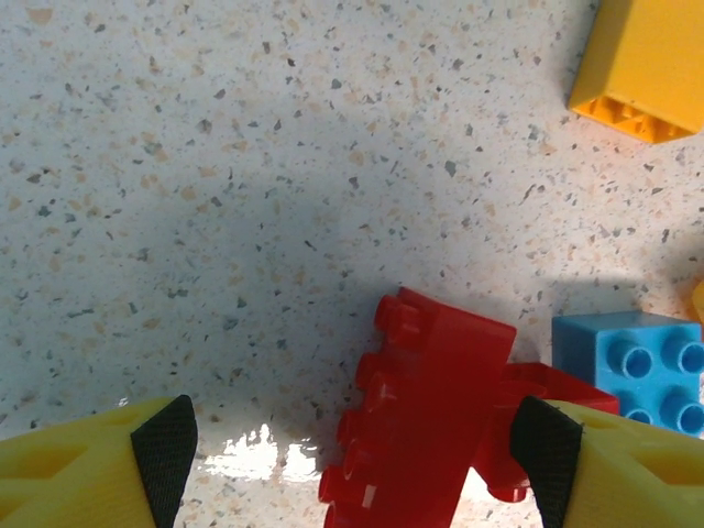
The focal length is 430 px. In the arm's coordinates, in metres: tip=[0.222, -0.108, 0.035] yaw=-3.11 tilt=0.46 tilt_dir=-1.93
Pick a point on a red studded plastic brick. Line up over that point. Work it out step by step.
Red studded plastic brick: at (424, 418)
Where the gripper would land: (348, 400)
Error right in the picture: about 0.014 m
Error up in the picture: about 0.001 m
Picture right, in the arm's axes = (cos(yaw), sin(yaw)) = (cos(-3.11), sin(-3.11)) = (-1.000, -0.032)
Picture up, in the arm's axes = (-sin(yaw), cos(yaw)) = (0.032, -1.000)
Move = error right * picture right + error up * picture up = 0.014 * (-1.000, -0.032) + 0.001 * (0.032, -1.000) = (-0.014, -0.001) m
New position = tip + move = (0.222, -0.108) + (-0.014, -0.001) = (0.208, -0.109) m
Distance to move = sqrt((-0.014)^2 + (-0.001)^2) = 0.014 m
Already lined up (within 0.02 m)? 0.014 < 0.02, so yes
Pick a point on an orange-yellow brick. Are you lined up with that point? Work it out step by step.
Orange-yellow brick: at (644, 65)
Where the gripper would land: (348, 400)
Error right in the picture: about 0.078 m
Error up in the picture: about 0.085 m
Picture right, in the arm's axes = (cos(yaw), sin(yaw)) = (cos(-3.11), sin(-3.11)) = (-1.000, -0.032)
Picture up, in the arm's axes = (-sin(yaw), cos(yaw)) = (0.032, -1.000)
Move = error right * picture right + error up * picture up = 0.078 * (-1.000, -0.032) + 0.085 * (0.032, -1.000) = (-0.075, -0.087) m
New position = tip + move = (0.222, -0.108) + (-0.075, -0.087) = (0.147, -0.195) m
Distance to move = sqrt((-0.075)^2 + (-0.087)^2) = 0.115 m
Lined up (within 0.02 m)? 0.115 >= 0.02, so no
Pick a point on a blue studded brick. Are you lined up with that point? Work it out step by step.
Blue studded brick: at (633, 373)
Where the gripper would land: (348, 400)
Error right in the picture: about 0.072 m
Error up in the picture: about 0.005 m
Picture right, in the arm's axes = (cos(yaw), sin(yaw)) = (cos(-3.11), sin(-3.11)) = (-1.000, -0.032)
Picture up, in the arm's axes = (-sin(yaw), cos(yaw)) = (0.032, -1.000)
Move = error right * picture right + error up * picture up = 0.072 * (-1.000, -0.032) + 0.005 * (0.032, -1.000) = (-0.072, -0.007) m
New position = tip + move = (0.222, -0.108) + (-0.072, -0.007) = (0.150, -0.115) m
Distance to move = sqrt((-0.072)^2 + (-0.007)^2) = 0.072 m
Lined up (within 0.02 m)? 0.072 >= 0.02, so no
